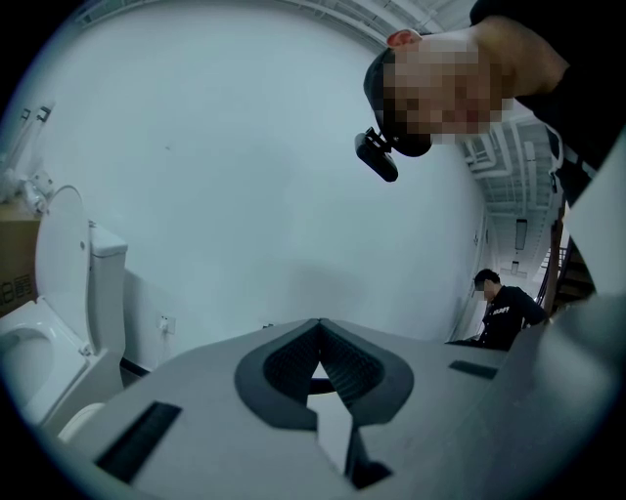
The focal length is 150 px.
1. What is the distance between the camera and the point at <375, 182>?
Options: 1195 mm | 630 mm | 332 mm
630 mm
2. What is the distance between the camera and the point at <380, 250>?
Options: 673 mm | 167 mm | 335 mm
673 mm
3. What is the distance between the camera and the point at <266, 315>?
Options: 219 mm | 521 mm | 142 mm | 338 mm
521 mm
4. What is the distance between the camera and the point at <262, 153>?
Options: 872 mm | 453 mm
453 mm
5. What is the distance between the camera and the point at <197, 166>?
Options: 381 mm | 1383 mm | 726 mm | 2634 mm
381 mm
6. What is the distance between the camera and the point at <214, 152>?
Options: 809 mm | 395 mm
395 mm
